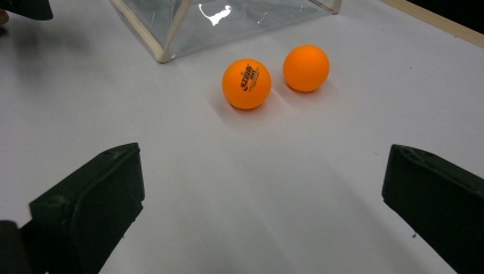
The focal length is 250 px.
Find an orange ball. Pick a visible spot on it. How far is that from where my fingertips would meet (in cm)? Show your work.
Where the fingertips would meet: at (261, 151), depth ≈ 11.2 cm
Orange ball: at (306, 63), depth ≈ 20.2 cm
Forward = object depth - fingertip depth = 20.2 - 11.2 = 9.0 cm
Right of the fingertips ≈ 4.4 cm
Down from the fingertips ≈ -6.6 cm
Total distance = √(forward² + right² + down²) = √(9.0² + 4.4² + (-6.6)²) = 12.0 cm
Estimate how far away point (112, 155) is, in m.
0.075
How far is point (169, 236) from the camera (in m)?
0.142
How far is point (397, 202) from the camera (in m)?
0.084
